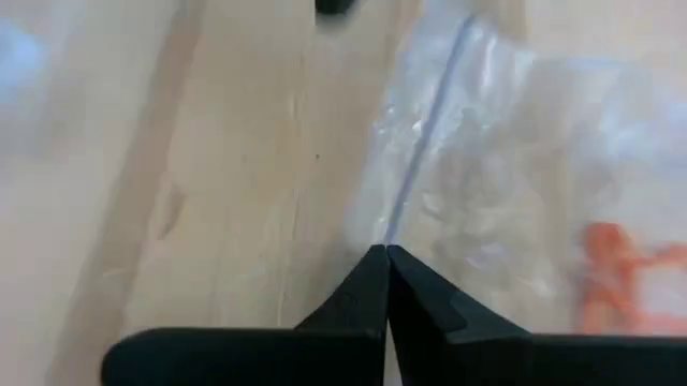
What's the distance from my viewpoint to the point at <482, 209> in inches? Number only. Answer: 5.2
Please tell me the depth of the point at <502, 218> as seen from the camera. (in inches) Number only. Answer: 5.2
How far from the camera would you say the point at <538, 310> is in inches? Number only. Answer: 4.9
